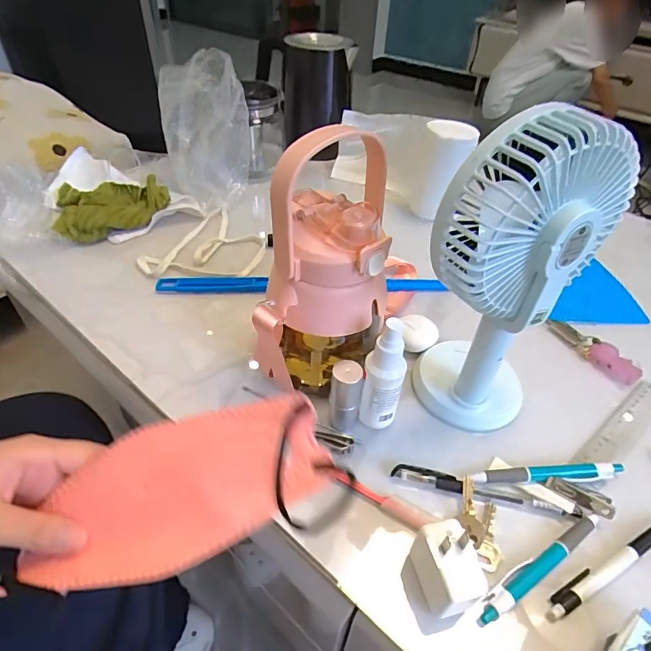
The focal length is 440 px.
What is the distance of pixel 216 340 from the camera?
467 millimetres

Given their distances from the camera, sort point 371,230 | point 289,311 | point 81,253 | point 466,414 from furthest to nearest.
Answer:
point 81,253 > point 466,414 > point 289,311 > point 371,230

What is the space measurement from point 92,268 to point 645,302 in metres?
0.688

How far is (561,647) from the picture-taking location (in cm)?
28.4

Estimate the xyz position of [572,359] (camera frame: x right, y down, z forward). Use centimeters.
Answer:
(26.4, 3.7, 46.9)

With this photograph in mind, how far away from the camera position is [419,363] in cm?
43.9

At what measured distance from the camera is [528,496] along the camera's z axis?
1.146 ft

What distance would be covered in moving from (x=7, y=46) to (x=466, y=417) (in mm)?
1848

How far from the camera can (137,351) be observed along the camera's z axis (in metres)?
0.450

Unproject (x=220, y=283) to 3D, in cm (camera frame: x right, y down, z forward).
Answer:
(-12.6, -5.0, 52.7)

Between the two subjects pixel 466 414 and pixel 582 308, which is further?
pixel 582 308

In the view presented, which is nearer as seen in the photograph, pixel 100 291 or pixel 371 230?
pixel 371 230

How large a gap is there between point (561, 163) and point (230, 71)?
479mm

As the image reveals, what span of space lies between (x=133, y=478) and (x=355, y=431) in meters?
0.195

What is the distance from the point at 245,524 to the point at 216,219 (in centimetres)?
51.5

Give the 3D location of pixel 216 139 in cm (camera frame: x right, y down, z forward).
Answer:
(-16.8, -28.6, 67.5)

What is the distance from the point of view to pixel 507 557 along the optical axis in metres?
0.317

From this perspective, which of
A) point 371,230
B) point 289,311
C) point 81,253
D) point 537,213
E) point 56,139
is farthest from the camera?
point 56,139

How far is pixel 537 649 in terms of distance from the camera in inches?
11.29

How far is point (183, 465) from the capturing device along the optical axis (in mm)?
244

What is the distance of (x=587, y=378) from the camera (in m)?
0.452

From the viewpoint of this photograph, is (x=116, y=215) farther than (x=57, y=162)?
No

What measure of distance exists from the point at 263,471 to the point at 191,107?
591 millimetres
